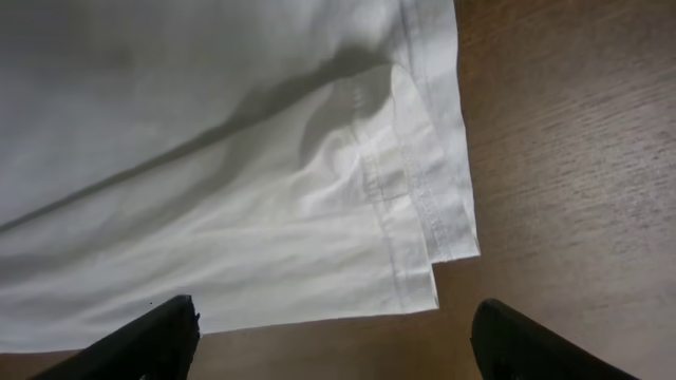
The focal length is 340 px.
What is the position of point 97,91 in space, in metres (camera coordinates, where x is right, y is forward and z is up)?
(-0.126, 0.181, 0.052)

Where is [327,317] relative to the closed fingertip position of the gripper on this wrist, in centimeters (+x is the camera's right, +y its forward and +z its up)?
(-0.4, 13.3, -5.0)

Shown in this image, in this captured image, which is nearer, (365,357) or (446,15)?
(446,15)

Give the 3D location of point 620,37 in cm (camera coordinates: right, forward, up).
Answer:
(11.8, 14.0, 6.2)

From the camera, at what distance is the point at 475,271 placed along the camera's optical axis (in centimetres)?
19.7

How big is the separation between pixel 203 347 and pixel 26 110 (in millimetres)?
192

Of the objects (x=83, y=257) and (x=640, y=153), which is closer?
(x=640, y=153)

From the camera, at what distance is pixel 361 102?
0.542ft

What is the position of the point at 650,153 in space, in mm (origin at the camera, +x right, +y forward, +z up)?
(146, 157, 16)

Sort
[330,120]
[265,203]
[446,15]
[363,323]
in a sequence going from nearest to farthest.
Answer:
[446,15] < [330,120] < [265,203] < [363,323]

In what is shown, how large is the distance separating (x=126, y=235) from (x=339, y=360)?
168mm

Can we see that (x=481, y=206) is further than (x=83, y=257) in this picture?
No

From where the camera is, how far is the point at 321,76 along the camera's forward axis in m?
0.162

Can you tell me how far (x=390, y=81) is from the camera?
0.159 m

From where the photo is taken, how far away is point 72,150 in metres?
0.198

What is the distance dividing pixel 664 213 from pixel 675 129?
0.144ft

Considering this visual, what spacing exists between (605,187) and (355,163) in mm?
124

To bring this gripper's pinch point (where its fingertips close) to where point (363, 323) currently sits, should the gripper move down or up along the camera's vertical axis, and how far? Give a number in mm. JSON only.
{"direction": "down", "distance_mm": 54}

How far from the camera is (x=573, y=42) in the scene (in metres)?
0.143

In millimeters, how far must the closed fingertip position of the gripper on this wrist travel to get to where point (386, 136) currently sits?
101

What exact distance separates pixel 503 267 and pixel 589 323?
2.65 inches

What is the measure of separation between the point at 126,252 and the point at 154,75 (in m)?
0.123

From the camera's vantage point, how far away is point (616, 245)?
179 millimetres

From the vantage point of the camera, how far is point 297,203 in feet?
0.635

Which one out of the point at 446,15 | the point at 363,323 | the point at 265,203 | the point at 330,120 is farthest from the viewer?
the point at 363,323

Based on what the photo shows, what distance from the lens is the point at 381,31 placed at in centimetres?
15.1

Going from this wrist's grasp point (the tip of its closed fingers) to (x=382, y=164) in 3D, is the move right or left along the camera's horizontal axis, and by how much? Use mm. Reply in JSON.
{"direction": "right", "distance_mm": 25}
